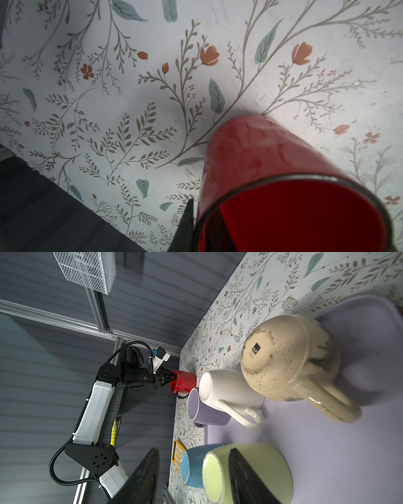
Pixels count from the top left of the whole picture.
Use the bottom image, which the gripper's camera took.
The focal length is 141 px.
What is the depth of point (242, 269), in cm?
39.8
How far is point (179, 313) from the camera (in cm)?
68.0
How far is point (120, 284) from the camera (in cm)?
54.9
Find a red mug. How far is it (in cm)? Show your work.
Pixel: (184, 381)
Opposite edges: (181, 393), (185, 371)
Size in the image = sqrt((185 - 181)**2 + (393 - 371)**2) = 22 px
True size ~ 8.9 cm
Depth = focal length * true size / size in the image = 141 * 8.9 / 22 = 57.0 cm
